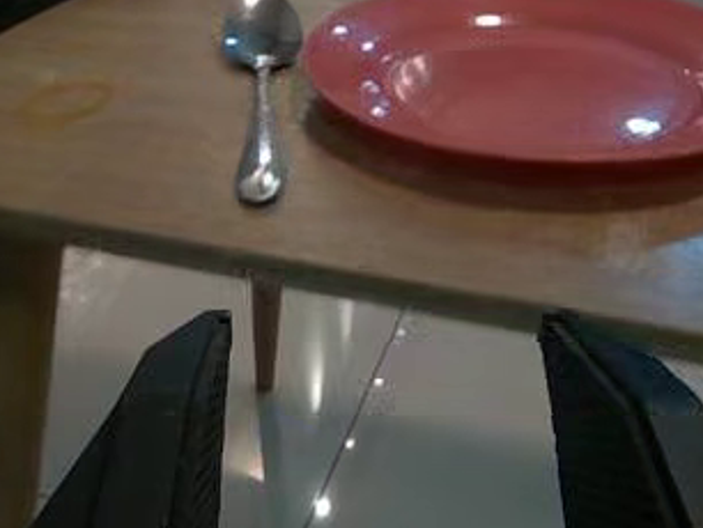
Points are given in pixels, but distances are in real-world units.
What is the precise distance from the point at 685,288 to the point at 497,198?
0.233 ft

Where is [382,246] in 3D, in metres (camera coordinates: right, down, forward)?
(0.009, -0.006, 0.304)

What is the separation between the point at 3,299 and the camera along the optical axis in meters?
0.484

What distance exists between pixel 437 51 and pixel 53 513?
38.0 cm

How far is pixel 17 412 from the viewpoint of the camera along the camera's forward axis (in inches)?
20.51

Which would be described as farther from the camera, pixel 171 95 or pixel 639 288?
pixel 171 95

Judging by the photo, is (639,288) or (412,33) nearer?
(639,288)

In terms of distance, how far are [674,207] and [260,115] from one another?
0.159 meters

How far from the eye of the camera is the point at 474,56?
42.7 centimetres

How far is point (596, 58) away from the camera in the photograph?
0.422 m

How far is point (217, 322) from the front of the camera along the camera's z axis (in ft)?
0.392

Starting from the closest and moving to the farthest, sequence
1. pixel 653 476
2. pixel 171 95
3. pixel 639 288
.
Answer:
pixel 653 476
pixel 639 288
pixel 171 95

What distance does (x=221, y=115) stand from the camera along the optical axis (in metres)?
0.386

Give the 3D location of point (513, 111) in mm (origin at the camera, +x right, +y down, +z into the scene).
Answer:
(65, -62, 383)

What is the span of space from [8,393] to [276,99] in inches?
9.54

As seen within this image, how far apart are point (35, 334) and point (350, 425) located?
75.7 cm

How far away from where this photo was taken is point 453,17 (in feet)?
1.499

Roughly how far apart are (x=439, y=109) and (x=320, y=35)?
0.228 feet

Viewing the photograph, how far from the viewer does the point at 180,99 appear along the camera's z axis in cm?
39.7

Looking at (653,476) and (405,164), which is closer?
(653,476)

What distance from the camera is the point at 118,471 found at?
78 mm

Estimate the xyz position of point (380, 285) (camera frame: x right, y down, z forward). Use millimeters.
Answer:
(8, 6, 295)

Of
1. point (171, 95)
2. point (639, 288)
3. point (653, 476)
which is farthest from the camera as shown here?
point (171, 95)
